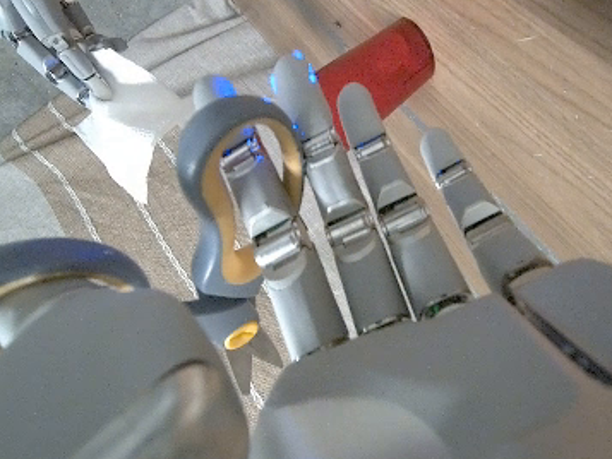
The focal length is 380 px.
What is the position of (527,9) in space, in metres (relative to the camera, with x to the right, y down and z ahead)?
(0.134, -0.122, 0.219)

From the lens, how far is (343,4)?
0.433 metres

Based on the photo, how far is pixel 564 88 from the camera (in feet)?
0.744

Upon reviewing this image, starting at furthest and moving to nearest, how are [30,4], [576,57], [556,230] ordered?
[30,4]
[556,230]
[576,57]

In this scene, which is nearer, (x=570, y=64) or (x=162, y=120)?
(x=570, y=64)

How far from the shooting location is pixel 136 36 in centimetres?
98.9

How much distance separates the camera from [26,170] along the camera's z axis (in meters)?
0.943

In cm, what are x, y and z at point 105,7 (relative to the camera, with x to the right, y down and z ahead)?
(-46.3, -47.6, 92.6)

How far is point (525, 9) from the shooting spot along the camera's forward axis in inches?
8.68

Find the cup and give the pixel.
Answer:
(378, 64)

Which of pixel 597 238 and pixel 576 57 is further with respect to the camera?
pixel 597 238

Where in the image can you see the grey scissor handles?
(203, 170)

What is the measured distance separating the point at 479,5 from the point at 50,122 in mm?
1042

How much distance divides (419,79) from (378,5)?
0.088m

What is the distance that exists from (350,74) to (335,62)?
0.065 ft

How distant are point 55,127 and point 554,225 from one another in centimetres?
107.3

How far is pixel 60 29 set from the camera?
373 millimetres

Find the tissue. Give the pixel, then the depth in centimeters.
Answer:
(129, 105), 41.1 centimeters

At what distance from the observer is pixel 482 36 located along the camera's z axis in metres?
0.266

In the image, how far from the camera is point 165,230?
0.792 metres
